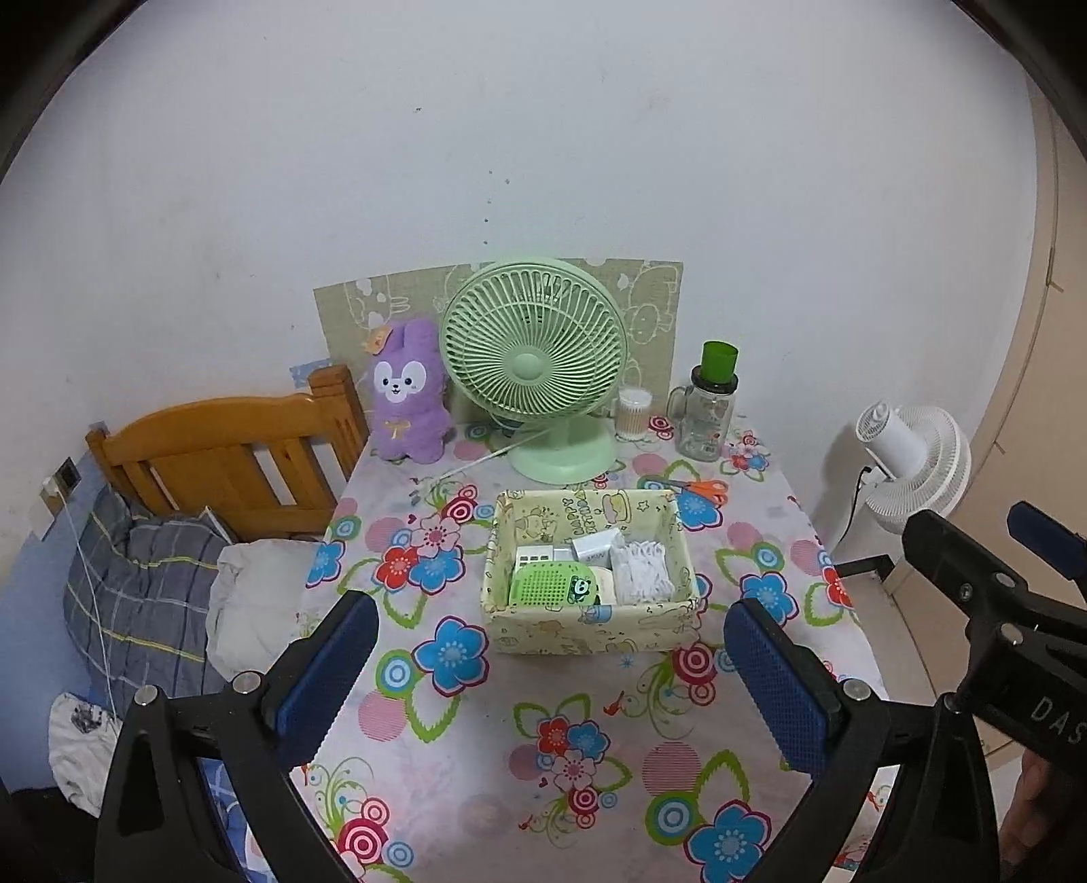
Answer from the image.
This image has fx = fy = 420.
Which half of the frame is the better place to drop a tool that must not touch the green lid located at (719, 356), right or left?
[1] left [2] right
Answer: 1
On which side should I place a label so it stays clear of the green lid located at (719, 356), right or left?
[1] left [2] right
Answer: 1
